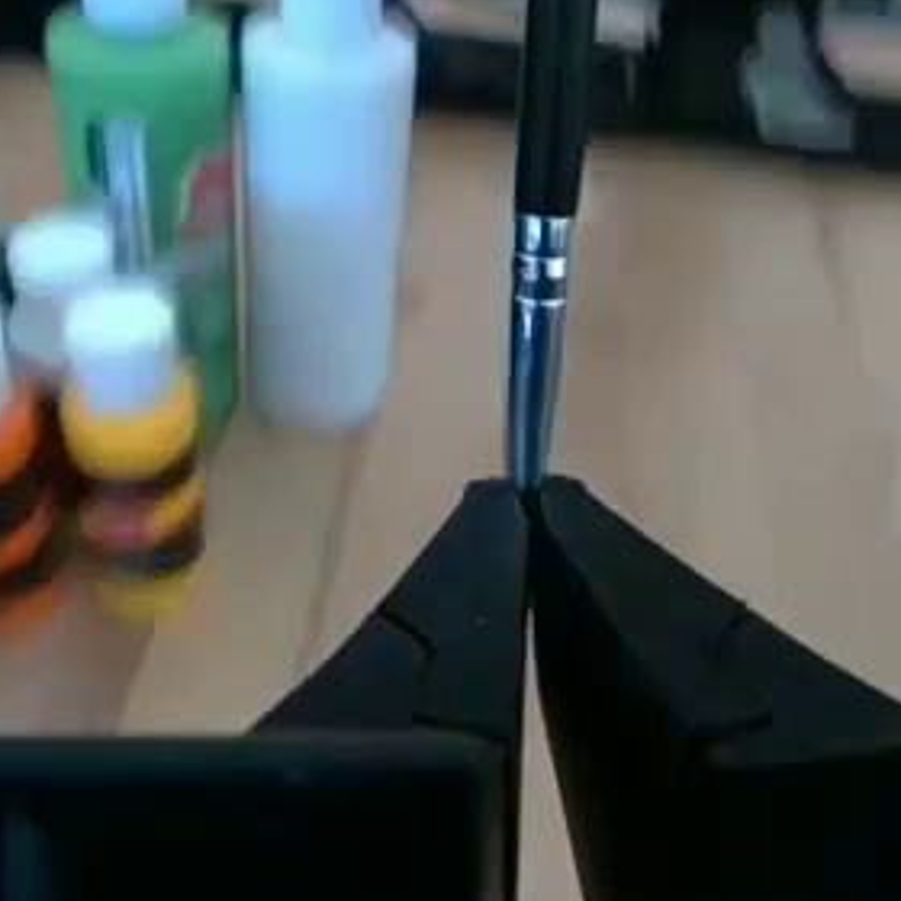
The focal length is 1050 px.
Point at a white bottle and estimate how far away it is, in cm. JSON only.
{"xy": [329, 62], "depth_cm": 27.9}
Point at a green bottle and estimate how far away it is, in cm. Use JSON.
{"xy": [136, 53], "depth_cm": 27.1}
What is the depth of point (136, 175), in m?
0.286
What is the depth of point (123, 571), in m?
0.288
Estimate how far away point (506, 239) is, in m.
0.478
